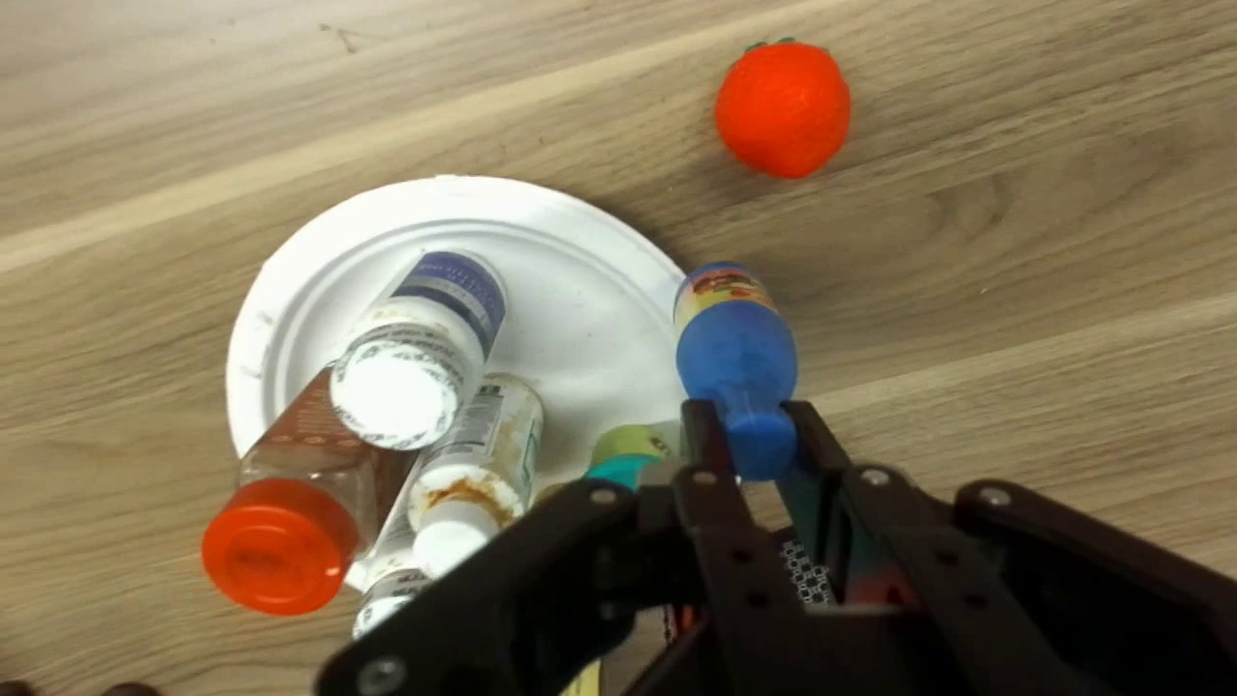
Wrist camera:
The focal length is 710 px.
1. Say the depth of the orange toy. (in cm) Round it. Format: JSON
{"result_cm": 22}
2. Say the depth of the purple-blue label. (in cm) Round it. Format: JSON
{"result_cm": 25}
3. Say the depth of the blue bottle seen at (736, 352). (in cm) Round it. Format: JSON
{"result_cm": 19}
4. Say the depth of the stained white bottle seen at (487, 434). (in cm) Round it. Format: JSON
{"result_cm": 26}
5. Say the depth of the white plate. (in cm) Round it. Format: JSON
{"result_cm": 30}
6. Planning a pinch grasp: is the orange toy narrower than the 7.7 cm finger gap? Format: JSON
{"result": true}
